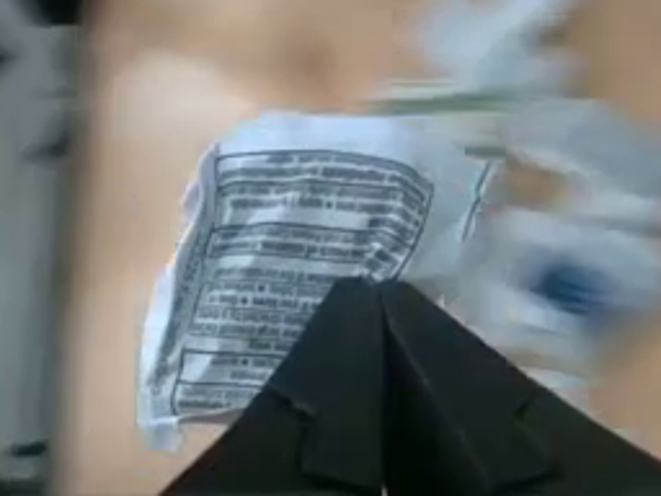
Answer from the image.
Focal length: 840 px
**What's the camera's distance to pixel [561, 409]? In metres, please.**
0.072m

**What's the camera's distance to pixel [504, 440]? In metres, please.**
0.067m

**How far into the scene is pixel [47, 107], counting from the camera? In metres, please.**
0.639m

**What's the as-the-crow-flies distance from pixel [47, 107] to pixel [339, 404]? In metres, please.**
0.619m

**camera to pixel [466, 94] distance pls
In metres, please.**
0.338m

